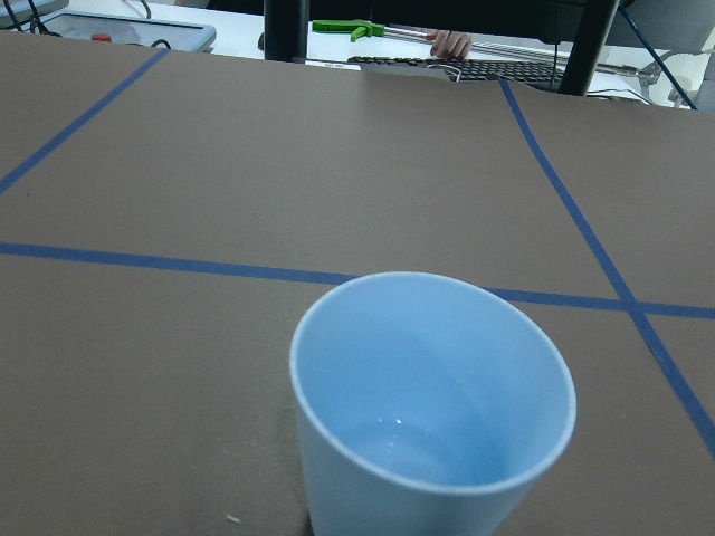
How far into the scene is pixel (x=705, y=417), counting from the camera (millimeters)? 243 millimeters
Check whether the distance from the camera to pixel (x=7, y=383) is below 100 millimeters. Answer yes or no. No
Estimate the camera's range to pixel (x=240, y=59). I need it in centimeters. 59.8 centimeters
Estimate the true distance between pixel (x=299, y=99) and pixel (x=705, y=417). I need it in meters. 0.423 meters
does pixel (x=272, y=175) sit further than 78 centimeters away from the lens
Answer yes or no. No
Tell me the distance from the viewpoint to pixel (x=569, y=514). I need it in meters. 0.196 meters
